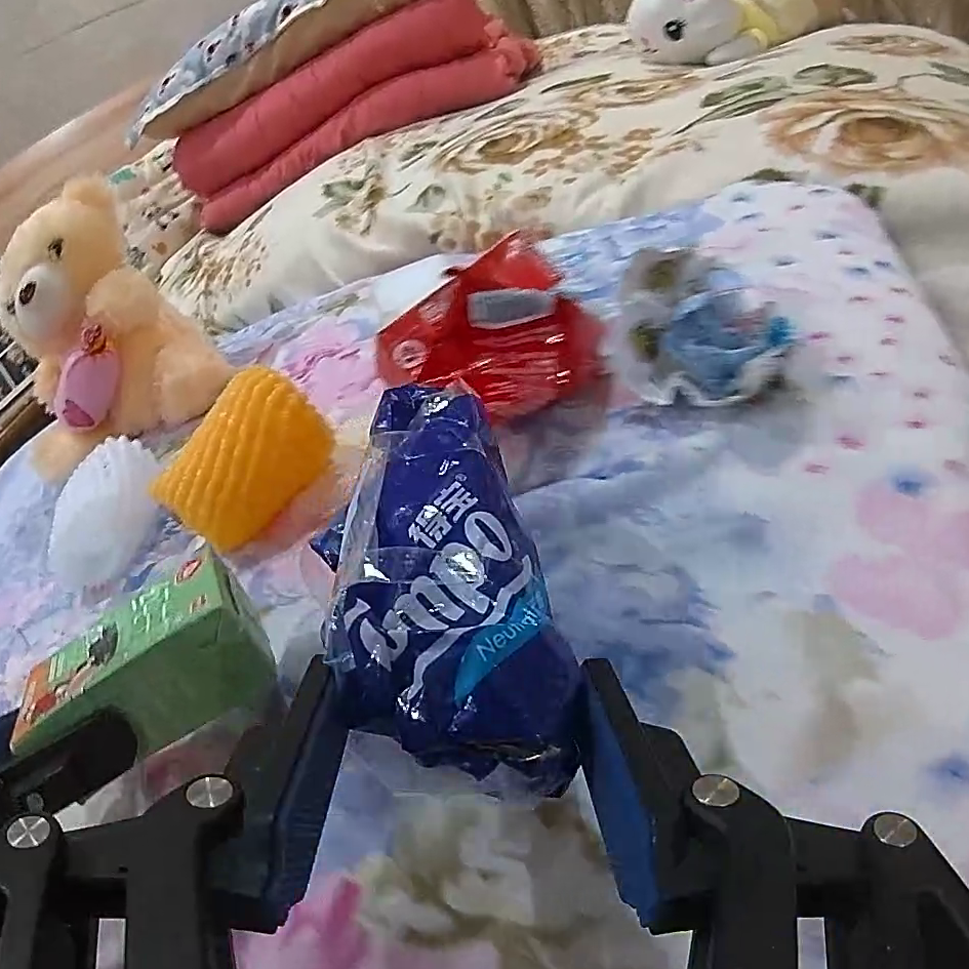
Q1. How wide do my fingers need to spread to hold the blue plastic wrapper at (450, 658)?
A1. 1.7in.

Q2. How much distance lies between the red wrapper at (495, 330) and the blue plastic wrapper at (450, 658), point to point?
A2. 5.9in.

Q3. If I'm looking through this camera, how far away is the red wrapper at (495, 330)?
A3. 8.8in.

Q4. Could you estimate how far the blue plastic wrapper at (450, 658) is from the camera?
A4. 4.1in.

